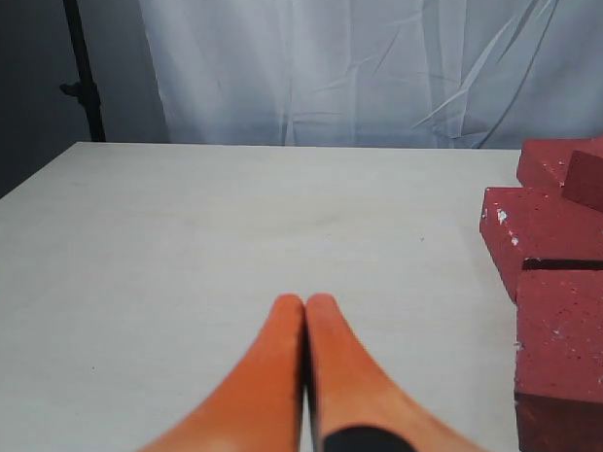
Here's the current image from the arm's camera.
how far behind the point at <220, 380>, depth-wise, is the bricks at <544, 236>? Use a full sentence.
The extra depth of the bricks at <544, 236> over the point at <220, 380> is 2.1 inches.
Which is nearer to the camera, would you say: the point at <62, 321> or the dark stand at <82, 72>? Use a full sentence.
Comparing the point at <62, 321> and the dark stand at <82, 72>, the smaller distance from the camera belongs to the point at <62, 321>.
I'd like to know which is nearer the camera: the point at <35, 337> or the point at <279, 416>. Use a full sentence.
Between the point at <35, 337> and the point at <279, 416>, the one that comes first in depth is the point at <279, 416>.
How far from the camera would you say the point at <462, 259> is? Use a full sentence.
From the lens, the point at <462, 259> is about 17.8 inches away.
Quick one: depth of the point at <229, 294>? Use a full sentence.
Looking through the camera, the point at <229, 294> is about 16.4 inches away.
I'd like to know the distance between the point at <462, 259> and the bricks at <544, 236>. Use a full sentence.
The distance of the point at <462, 259> from the bricks at <544, 236> is about 3.1 inches.
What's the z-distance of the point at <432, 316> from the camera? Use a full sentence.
The range from the camera to the point at <432, 316> is 15.3 inches.
